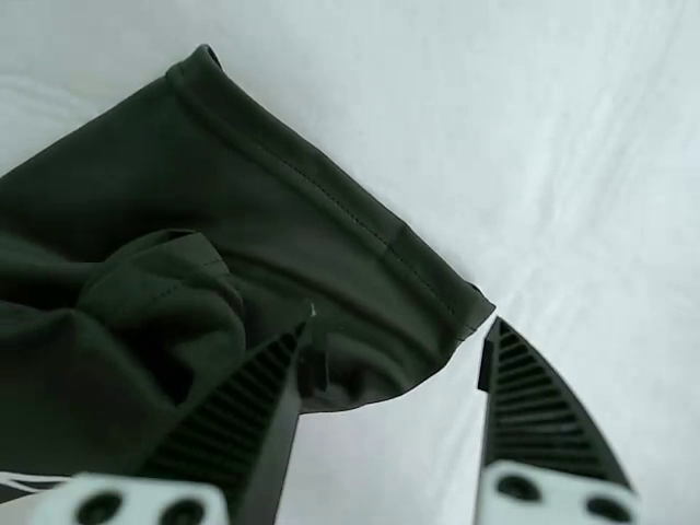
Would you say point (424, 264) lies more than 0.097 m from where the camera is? Yes
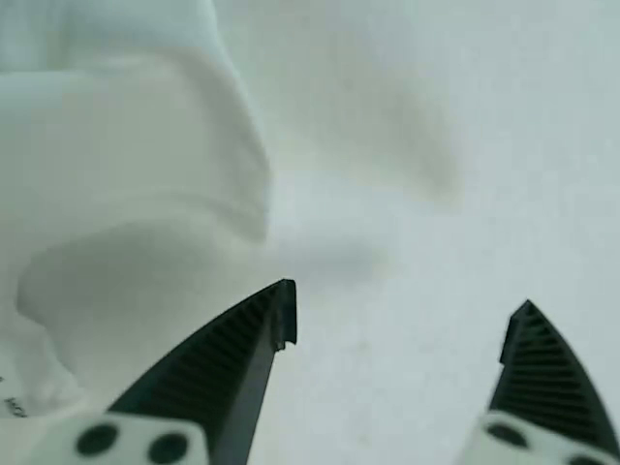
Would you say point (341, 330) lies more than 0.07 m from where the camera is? Yes
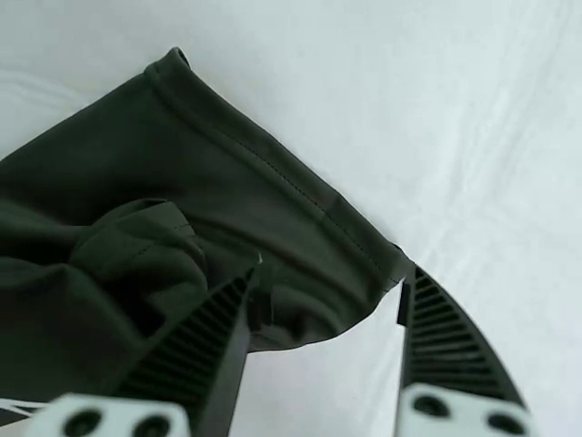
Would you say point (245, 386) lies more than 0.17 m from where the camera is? Yes
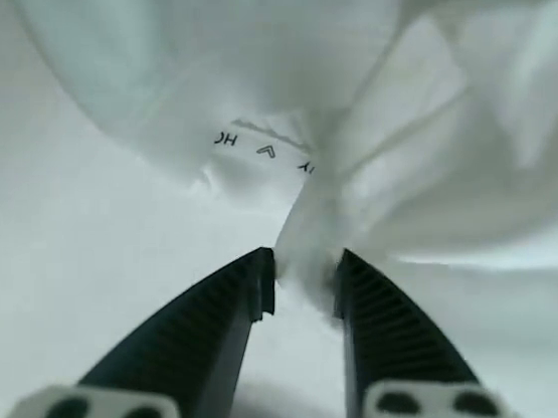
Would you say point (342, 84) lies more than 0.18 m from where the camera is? No
